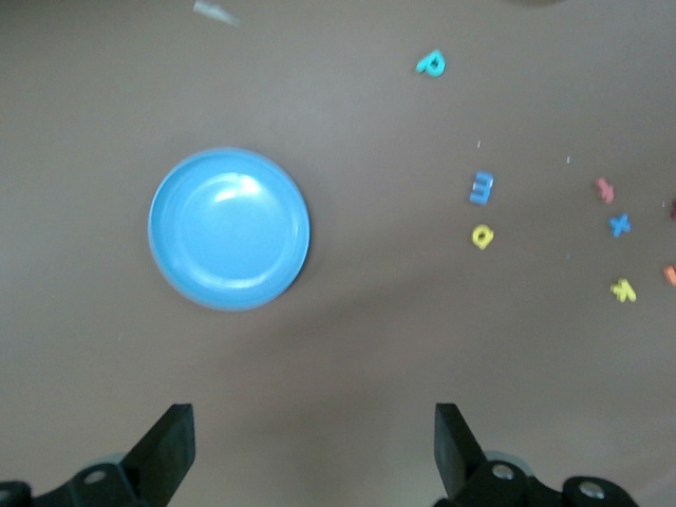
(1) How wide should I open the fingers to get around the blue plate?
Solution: 19.7cm.
